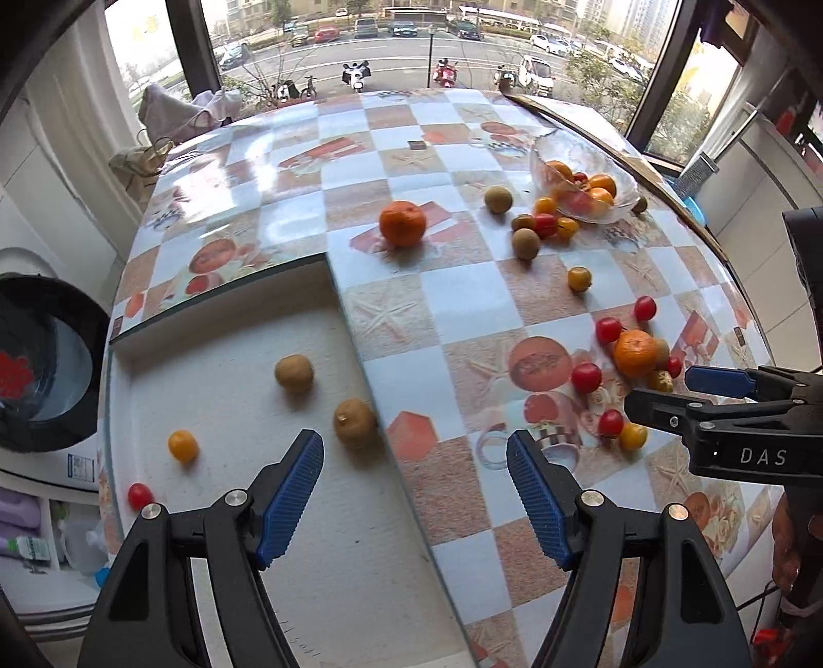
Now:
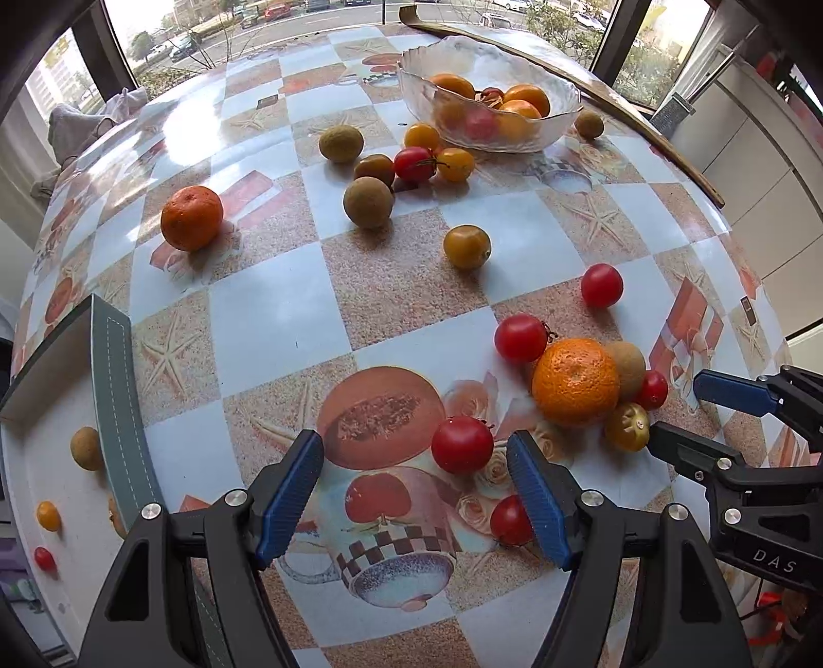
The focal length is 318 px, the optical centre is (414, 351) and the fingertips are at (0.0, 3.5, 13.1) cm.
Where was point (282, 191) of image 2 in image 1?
[460, 222]
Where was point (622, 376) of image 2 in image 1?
[658, 354]
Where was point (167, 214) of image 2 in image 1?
[390, 215]
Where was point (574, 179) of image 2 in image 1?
[629, 243]
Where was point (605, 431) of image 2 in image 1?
[649, 382]
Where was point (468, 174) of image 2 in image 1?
[572, 235]
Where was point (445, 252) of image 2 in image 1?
[568, 280]
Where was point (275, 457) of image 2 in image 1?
[481, 381]
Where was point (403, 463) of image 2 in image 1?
[553, 389]
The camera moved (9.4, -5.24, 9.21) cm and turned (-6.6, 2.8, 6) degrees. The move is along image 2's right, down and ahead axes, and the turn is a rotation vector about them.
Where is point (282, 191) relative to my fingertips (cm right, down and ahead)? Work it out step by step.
In image 1: (460, 222)
Lens distortion: too large to triangulate
Depth by eye ≈ 16.1 cm
Right of the camera ≈ -7.9 cm
Down from the camera ≈ -9.5 cm
From the fingertips = (right, down, depth) - fingertips = (-7.9, -9.5, 16.1) - (0.0, 3.5, 13.1) = (-7.9, -13.0, 3.0) cm
Would closing now pinch that exact spot? no
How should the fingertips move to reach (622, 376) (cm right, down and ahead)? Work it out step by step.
In image 1: (658, 354)
Lens distortion: too large to triangulate
Depth by eye ≈ 11.5 cm
Right of the camera ≈ 8.9 cm
Down from the camera ≈ 1.1 cm
From the fingertips = (right, down, depth) - fingertips = (8.9, 1.1, 11.5) - (0.0, 3.5, 13.1) = (8.9, -2.4, -1.6) cm
Would closing now pinch that exact spot? no
